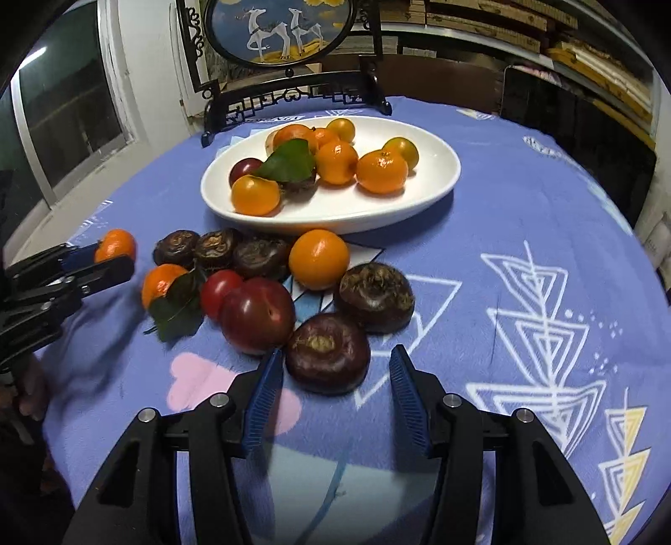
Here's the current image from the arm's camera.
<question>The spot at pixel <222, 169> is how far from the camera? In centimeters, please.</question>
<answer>Approx. 24.3 centimeters.</answer>
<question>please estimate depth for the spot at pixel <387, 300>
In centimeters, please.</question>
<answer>Approx. 13.0 centimeters.</answer>
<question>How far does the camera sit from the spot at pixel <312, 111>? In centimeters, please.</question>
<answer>Approx. 48.2 centimeters.</answer>
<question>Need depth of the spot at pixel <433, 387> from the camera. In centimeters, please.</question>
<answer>Approx. 8.5 centimeters.</answer>
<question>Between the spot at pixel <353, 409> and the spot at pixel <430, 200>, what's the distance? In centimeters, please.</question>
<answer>Approx. 13.9 centimeters.</answer>
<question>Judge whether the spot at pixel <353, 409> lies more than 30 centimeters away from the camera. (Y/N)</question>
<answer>N.</answer>
